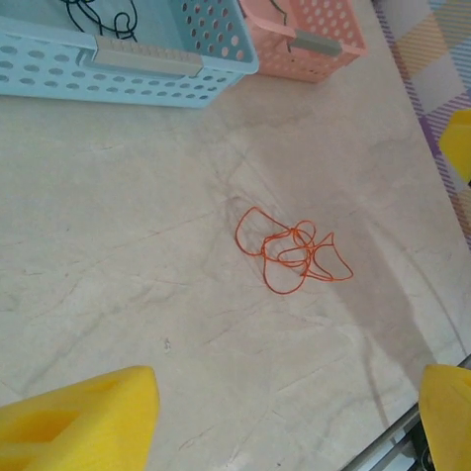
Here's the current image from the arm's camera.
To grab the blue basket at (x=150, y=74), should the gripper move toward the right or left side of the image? left
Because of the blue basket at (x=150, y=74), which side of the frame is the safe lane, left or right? right
